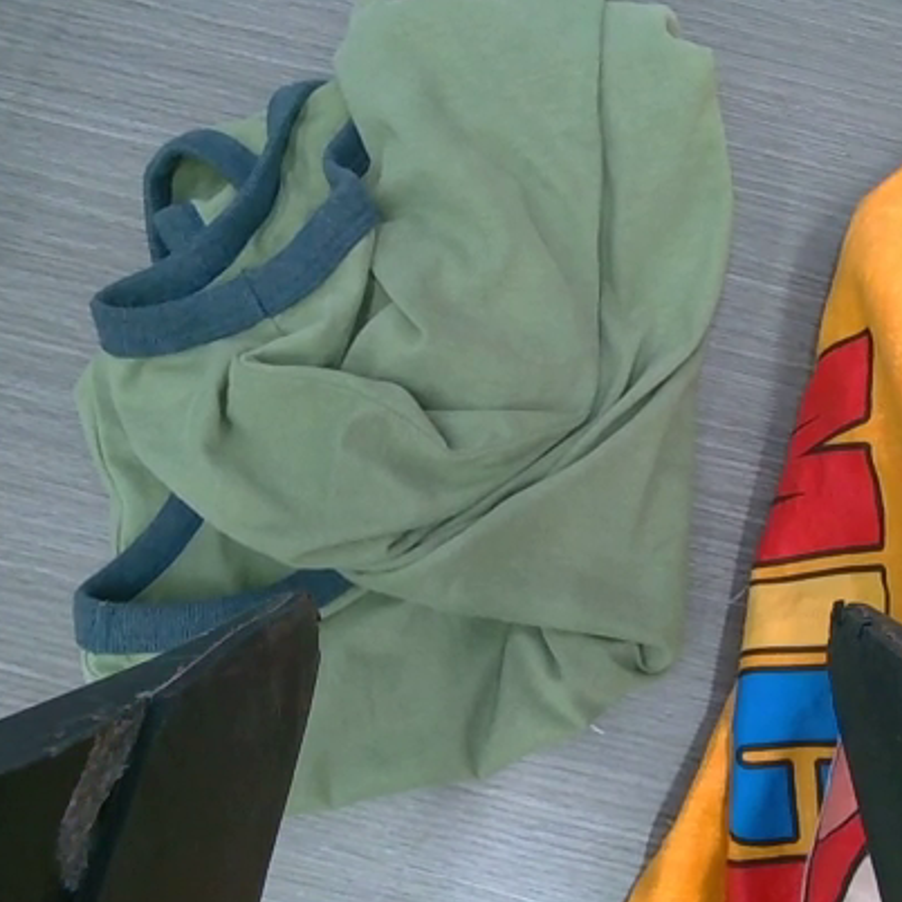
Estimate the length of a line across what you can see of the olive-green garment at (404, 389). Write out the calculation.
Real span ≈ 20.3 cm
Opposite edges: (101, 353), (692, 423)
Span in the image = sqrt((692 - 101)^2 + (423 - 353)^2) = 595 px
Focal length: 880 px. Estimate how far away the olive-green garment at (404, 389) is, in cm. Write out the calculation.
Distance = focal length * real span / span in the image = 880 * 20.3 / 595 = 30.0 cm
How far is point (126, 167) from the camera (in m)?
0.349
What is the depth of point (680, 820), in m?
0.300
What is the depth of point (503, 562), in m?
0.292
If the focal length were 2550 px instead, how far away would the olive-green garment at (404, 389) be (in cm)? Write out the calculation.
Distance = focal length * real span / span in the image = 2550 * 20.3 / 595 = 87.0 cm
